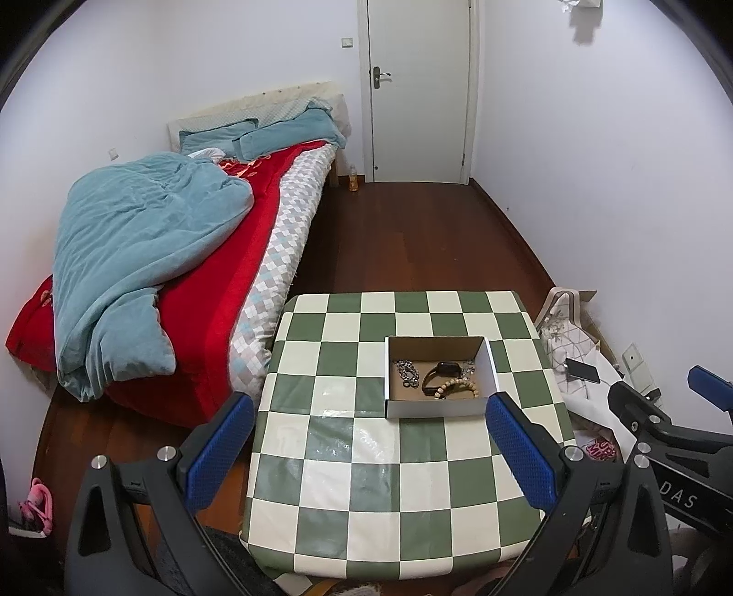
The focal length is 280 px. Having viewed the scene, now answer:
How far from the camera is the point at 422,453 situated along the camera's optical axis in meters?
0.397

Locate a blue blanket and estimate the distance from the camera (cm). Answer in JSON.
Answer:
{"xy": [151, 257], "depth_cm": 54.1}

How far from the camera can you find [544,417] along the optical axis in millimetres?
416

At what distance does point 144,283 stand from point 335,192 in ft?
6.222

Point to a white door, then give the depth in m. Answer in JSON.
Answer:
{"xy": [418, 92], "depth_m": 1.677}

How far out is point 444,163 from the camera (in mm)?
2141

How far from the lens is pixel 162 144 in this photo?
1.707 metres

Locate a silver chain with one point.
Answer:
[407,370]

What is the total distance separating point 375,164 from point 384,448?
7.499ft

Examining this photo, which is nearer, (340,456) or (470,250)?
(340,456)

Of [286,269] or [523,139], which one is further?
[523,139]

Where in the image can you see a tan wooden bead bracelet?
[455, 385]

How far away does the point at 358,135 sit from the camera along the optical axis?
1.962m

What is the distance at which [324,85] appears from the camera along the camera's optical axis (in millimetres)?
1598

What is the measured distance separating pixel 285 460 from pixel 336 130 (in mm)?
2019

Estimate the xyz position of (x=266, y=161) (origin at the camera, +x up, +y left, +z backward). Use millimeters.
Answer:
(867, 593, -1388)

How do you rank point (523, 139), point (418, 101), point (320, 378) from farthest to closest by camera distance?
point (418, 101) > point (523, 139) > point (320, 378)

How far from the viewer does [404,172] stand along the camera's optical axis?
2.219 meters

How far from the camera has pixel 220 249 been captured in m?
0.723

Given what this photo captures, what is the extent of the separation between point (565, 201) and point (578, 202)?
10.4 cm

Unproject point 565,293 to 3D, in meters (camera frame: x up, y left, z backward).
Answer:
(0.061, -0.688, -0.810)
